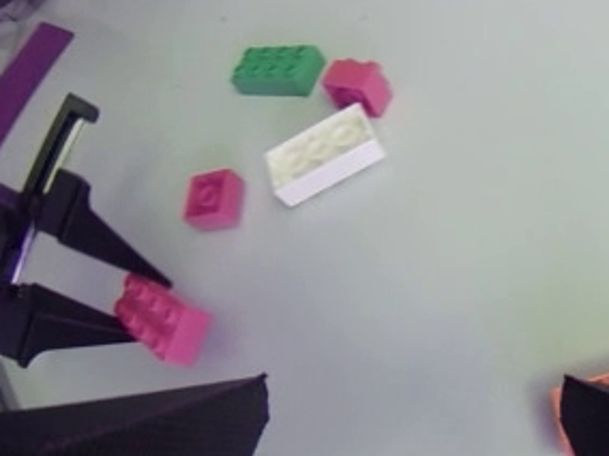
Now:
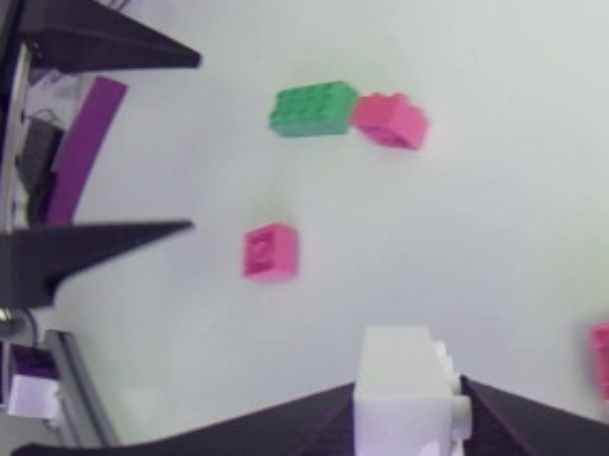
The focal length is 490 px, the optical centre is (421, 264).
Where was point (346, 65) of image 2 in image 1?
[314, 33]
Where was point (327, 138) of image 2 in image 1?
[287, 98]
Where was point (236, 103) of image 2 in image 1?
[194, 59]
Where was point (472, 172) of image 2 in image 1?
[432, 143]
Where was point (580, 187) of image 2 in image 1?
[533, 166]
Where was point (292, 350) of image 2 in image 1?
[228, 298]
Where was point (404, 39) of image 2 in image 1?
[377, 20]
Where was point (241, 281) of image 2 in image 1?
[182, 223]
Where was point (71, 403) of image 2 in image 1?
out of view
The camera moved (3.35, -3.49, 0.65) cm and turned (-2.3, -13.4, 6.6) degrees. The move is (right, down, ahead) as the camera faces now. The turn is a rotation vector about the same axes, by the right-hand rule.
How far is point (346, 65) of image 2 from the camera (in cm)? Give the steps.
Match in image 1: (314, 33)
Lens distortion: too large to triangulate
Estimated depth ~ 32.8 cm
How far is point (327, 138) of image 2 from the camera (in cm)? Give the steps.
Match in image 1: (287, 98)
Lens distortion: too large to triangulate
Estimated depth ~ 31.9 cm
